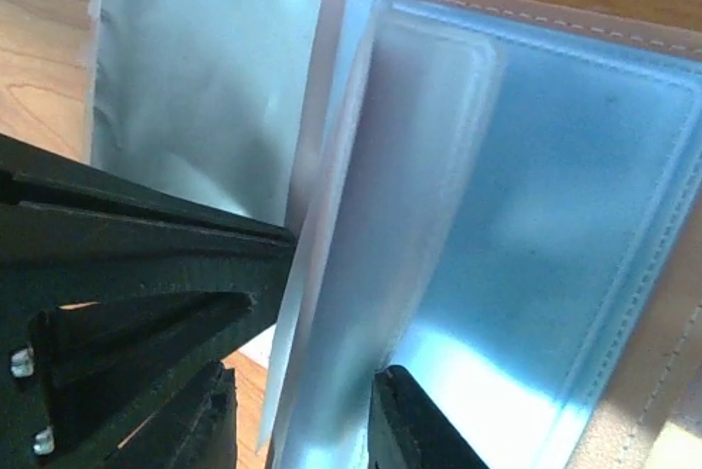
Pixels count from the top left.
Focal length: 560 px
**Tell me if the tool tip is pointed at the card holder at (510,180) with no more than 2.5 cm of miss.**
No

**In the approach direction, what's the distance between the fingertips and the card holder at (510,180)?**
Approximately 2.3 cm

